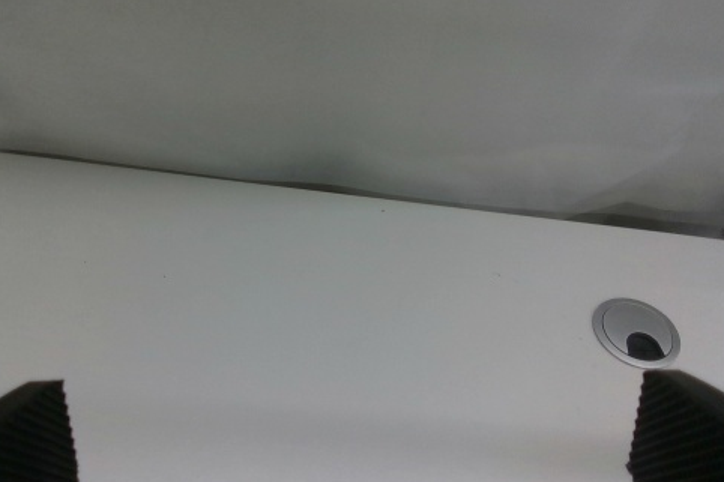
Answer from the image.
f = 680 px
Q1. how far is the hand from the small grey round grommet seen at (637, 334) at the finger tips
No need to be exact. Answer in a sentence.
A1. The gap from the gripper tips to the small grey round grommet seen at (637, 334) is around 37 centimetres.

